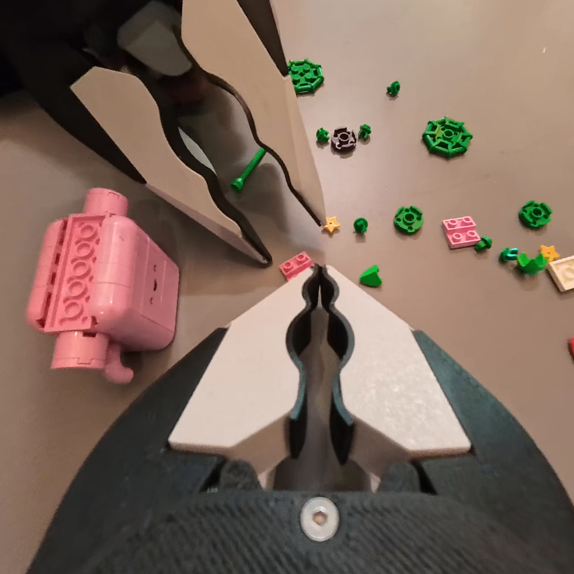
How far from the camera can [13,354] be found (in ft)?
0.565

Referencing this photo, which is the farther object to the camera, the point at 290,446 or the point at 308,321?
the point at 308,321

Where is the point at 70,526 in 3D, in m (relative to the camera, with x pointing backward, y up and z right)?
(-0.056, -0.039, -0.035)

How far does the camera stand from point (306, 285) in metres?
0.118

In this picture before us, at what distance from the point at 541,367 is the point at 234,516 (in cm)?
15.9

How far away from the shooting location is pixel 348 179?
0.190 meters

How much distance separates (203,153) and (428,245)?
0.452 feet

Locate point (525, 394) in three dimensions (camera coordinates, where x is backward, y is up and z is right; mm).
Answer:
(-137, -50, 113)

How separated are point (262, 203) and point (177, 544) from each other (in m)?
0.166

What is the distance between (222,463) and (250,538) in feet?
0.057

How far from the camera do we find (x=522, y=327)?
14.8 cm

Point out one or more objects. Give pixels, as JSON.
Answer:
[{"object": "plate", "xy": [294, 264]}]

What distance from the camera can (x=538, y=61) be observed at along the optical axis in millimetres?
210

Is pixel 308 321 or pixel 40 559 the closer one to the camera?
pixel 40 559

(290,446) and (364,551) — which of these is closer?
(364,551)

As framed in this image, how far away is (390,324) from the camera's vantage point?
9.4cm

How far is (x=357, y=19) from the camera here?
24.0cm

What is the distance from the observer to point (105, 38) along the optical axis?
0.130m
